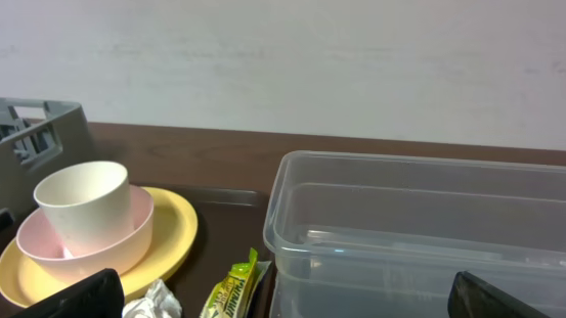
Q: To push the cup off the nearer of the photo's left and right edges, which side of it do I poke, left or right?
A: right
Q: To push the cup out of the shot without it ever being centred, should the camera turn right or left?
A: right
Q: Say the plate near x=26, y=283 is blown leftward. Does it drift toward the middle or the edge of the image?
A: the edge
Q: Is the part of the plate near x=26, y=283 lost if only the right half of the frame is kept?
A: yes
